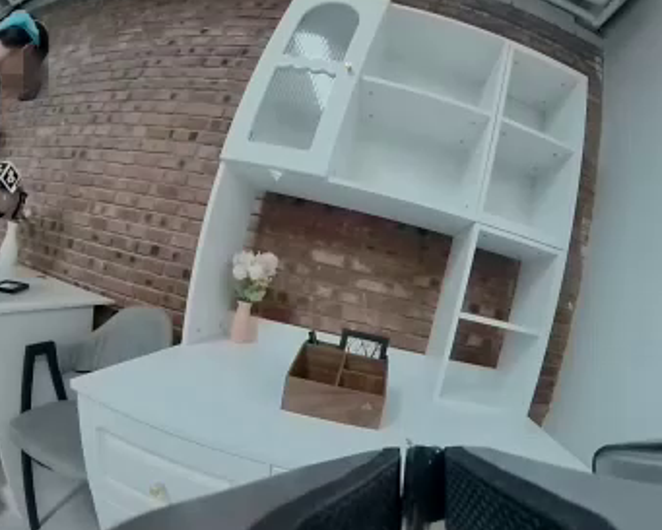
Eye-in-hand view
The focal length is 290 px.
<question>Who is nearer to the camera, the point at x=571, y=397 or the point at x=606, y=61?</question>
<answer>point at x=571, y=397</answer>
<question>Camera-to-point at x=329, y=158 range (centimeters)? Just the number.</question>
<answer>75.7</answer>
<question>Could you tell me how far apart the point at x=606, y=61 and the point at x=329, y=158 really are (centimeters)? Just the number.</question>
<answer>166.9</answer>
<question>what's the real distance the point at x=616, y=187 to the point at x=367, y=461
Give it in centimeters. Just the number.</question>
<answer>142.3</answer>
<question>Depth of the point at x=445, y=218 from the viewer (centimeters)? Just the number.</question>
<answer>77.6</answer>
<question>I'm trying to tell which is farther from the camera, the point at x=616, y=187 or the point at x=602, y=140.</question>
<answer>point at x=602, y=140</answer>
